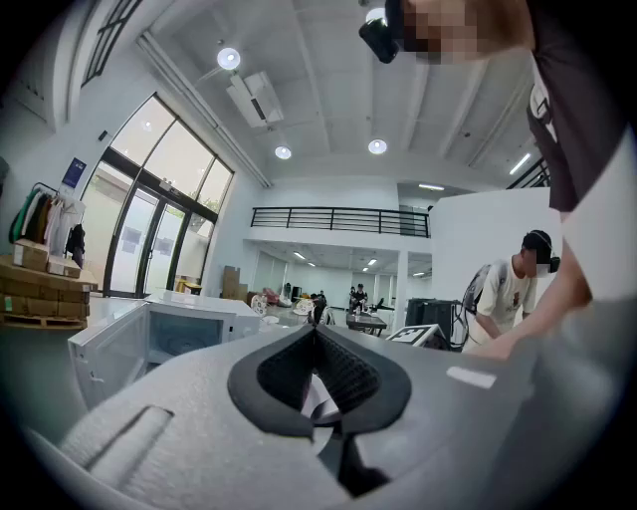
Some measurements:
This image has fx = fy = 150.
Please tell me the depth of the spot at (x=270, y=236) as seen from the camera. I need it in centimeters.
455.2
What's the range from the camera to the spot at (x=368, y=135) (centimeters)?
365.1
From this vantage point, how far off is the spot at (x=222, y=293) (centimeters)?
383.0
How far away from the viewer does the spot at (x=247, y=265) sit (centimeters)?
483.9
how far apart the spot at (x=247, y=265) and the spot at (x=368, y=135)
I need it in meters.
5.627
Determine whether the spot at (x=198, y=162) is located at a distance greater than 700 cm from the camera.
no
